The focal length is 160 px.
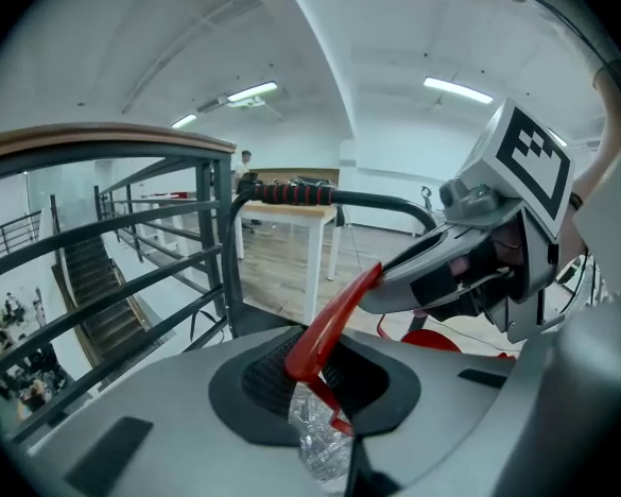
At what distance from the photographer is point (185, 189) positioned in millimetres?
4535

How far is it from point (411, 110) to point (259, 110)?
3708mm

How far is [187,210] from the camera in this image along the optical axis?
16.75 inches

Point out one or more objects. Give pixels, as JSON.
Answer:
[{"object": "red handle", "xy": [326, 331]}]

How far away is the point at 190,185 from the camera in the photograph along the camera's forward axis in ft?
15.45

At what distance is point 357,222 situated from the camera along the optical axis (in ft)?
13.63

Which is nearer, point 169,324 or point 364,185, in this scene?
point 169,324

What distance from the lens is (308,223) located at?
68.7cm

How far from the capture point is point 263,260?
73.86 inches

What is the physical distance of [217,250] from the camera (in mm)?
571

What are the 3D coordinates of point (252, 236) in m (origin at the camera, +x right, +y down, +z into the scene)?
(-1.031, -0.215, 2.754)

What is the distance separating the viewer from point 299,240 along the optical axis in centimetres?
268.3

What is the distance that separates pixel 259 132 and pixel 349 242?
418.6 cm

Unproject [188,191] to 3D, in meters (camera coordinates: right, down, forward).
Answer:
(-4.264, -1.990, 4.668)

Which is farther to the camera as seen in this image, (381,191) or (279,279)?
(381,191)

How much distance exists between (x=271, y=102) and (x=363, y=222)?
406.8 centimetres

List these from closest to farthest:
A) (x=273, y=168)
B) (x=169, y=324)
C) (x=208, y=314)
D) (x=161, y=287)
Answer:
1. (x=169, y=324)
2. (x=208, y=314)
3. (x=161, y=287)
4. (x=273, y=168)

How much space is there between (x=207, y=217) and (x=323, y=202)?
0.58 meters
